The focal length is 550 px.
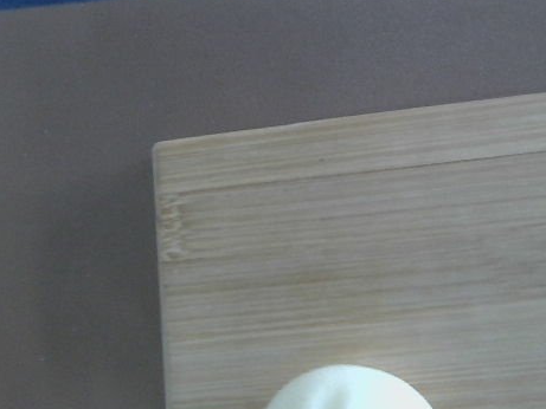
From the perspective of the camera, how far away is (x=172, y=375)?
0.594 feet

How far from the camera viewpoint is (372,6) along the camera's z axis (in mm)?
204

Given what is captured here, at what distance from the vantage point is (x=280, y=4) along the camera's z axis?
0.686ft

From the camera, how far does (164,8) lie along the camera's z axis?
216 mm

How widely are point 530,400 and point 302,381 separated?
7.1 cm

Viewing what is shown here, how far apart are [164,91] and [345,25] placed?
0.242 ft

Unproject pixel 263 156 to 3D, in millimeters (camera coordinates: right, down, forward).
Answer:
(-3, -16, 186)

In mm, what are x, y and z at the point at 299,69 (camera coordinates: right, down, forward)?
(10, -51, 205)

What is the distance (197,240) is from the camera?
185 mm

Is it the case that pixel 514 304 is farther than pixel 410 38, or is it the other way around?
pixel 410 38

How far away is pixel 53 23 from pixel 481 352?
20.0 cm

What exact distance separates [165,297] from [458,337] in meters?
0.10

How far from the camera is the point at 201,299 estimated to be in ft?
0.60

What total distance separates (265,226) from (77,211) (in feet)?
0.25

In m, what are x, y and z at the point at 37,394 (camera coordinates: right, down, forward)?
(-0.086, 0.069, 0.206)

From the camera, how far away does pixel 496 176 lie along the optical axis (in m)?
0.17

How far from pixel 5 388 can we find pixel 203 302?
8.7 centimetres

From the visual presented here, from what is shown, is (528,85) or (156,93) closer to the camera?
(528,85)

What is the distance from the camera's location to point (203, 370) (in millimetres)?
180

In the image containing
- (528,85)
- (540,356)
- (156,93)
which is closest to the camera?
(540,356)

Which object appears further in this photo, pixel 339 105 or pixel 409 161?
pixel 339 105

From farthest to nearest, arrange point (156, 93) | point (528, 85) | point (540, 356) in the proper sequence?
point (156, 93) → point (528, 85) → point (540, 356)

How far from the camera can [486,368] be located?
168mm
